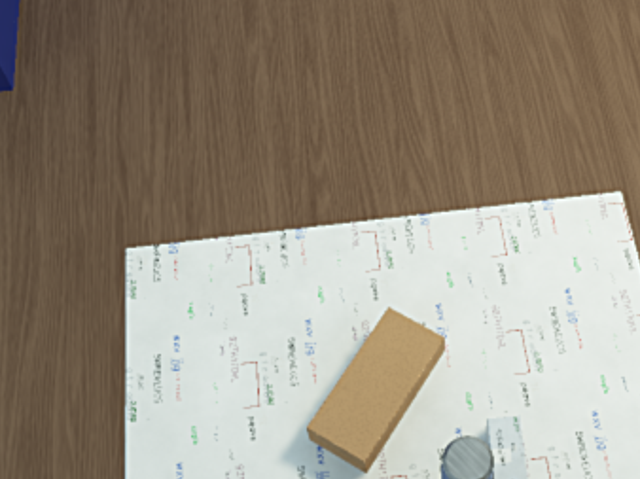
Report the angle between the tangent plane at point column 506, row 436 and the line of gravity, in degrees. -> 90
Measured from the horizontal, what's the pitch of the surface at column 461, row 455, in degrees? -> 1
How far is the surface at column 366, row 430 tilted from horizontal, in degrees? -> 0
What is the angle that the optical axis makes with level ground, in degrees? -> 60
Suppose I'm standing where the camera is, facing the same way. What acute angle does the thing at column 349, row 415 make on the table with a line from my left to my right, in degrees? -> 56
